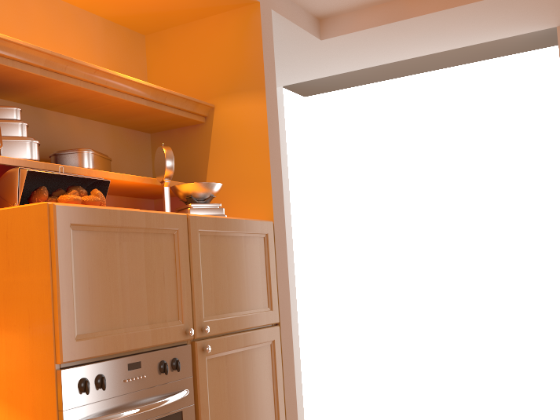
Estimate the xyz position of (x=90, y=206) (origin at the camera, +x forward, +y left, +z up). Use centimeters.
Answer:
(188, 52, 1)

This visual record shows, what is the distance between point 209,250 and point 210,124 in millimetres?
776

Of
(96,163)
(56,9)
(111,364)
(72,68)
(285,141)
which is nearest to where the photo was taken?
(111,364)

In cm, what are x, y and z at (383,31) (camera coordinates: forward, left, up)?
(338, -49, 85)

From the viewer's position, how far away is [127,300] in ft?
6.52

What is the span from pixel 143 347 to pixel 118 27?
1585mm

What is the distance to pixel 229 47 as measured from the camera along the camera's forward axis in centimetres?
296

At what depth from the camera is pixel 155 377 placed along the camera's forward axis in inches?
80.6

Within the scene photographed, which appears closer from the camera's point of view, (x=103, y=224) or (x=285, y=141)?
(x=103, y=224)

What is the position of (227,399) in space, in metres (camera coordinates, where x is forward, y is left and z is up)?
(2.40, 0.18, -0.66)

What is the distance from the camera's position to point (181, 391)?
2154mm

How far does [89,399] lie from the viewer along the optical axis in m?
1.80

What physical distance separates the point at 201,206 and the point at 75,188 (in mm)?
556

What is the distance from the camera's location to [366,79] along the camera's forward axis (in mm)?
4582

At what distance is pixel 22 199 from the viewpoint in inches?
81.2

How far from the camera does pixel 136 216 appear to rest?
2044mm

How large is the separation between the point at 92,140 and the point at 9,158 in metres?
0.78

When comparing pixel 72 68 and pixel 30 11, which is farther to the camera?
pixel 30 11

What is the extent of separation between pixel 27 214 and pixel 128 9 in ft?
4.45

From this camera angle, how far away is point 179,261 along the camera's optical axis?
2.22 metres

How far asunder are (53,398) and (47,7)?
1585mm

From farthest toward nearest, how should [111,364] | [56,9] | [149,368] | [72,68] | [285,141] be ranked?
[285,141] → [56,9] → [72,68] → [149,368] → [111,364]

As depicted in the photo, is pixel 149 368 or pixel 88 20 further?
pixel 88 20
